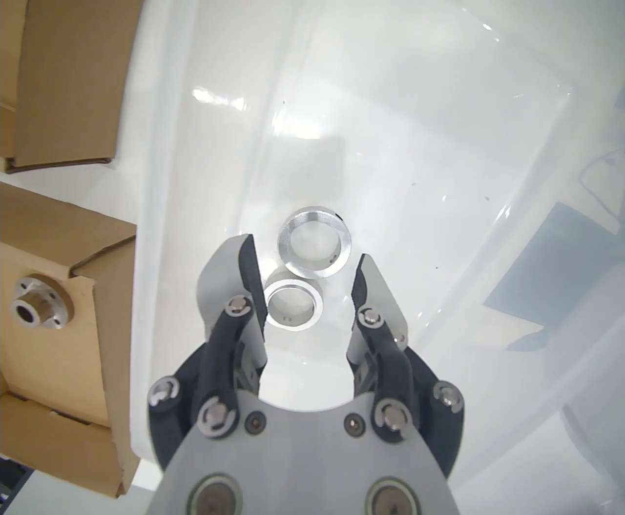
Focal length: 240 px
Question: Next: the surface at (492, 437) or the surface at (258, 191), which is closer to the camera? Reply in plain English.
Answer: Going with the surface at (258, 191).

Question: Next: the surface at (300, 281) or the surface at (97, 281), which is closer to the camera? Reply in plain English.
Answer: Going with the surface at (97, 281).

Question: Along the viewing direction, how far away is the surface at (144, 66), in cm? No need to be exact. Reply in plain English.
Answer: Somewhere near 13 cm.

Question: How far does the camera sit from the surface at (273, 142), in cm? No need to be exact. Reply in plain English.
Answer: Somewhere near 15 cm.

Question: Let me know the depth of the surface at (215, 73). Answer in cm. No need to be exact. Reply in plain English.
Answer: 13 cm, roughly.

